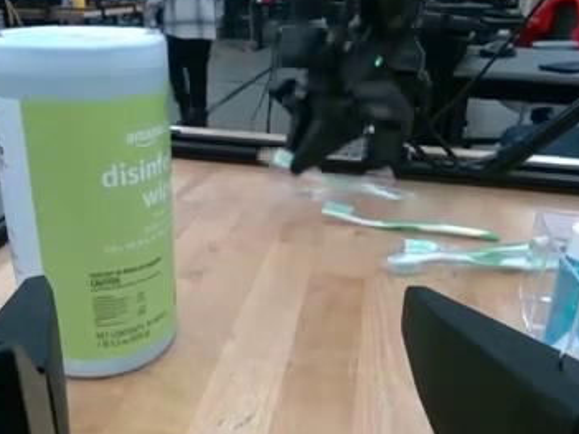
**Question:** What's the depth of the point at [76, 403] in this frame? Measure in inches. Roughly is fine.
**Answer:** 13 in

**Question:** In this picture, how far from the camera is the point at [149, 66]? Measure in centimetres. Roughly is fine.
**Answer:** 29 cm

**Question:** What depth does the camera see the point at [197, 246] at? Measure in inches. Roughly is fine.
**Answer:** 21 in

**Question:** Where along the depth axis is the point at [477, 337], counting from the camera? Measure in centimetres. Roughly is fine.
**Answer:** 8 cm

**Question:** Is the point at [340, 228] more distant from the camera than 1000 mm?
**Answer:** Nope

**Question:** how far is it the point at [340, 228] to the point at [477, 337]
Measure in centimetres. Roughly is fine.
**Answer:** 50 cm

